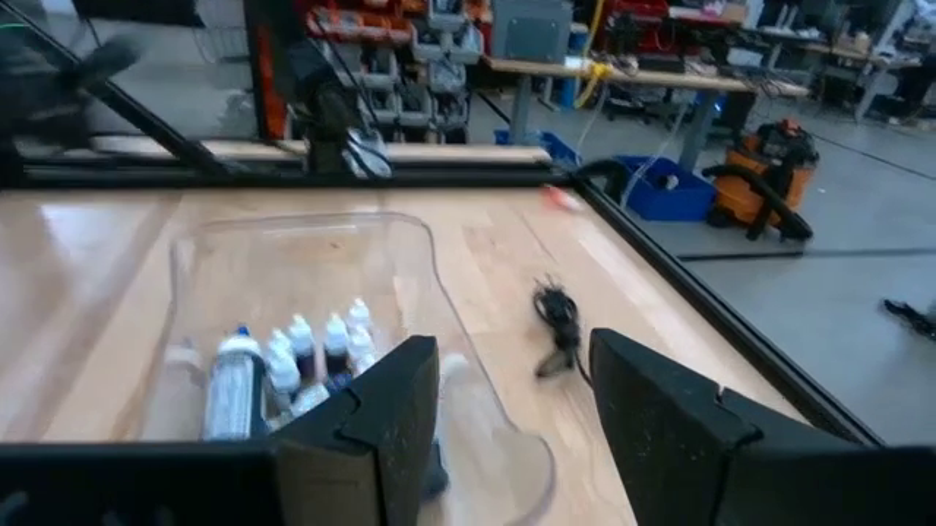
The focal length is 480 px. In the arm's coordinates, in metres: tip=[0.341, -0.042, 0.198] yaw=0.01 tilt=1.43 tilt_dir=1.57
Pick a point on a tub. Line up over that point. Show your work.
Tub: at (483, 395)
Going straight down, the gripper lands: below the image
Gap right in the image ≈ 0.015 m
Gap up in the image ≈ 0.177 m
Image right, in the arm's axes = (cos(yaw), sin(yaw)) = (cos(0.01), sin(0.01)) = (1.000, 0.010)
Image up, in the arm's axes = (-sin(yaw), cos(yaw)) = (-0.010, 1.000)
Move = gap right × image right + gap up × image up = 0.015 × (1.000, 0.010) + 0.177 × (-0.010, 1.000) = (0.013, 0.177) m
New position = tip + move = (0.341, -0.042) + (0.013, 0.177) = (0.354, 0.135) m
Length of the move = √(0.013² + 0.177²) = 0.177 m
Already lined up (within 0.02 m)? 0.177 ≥ 0.02, so no
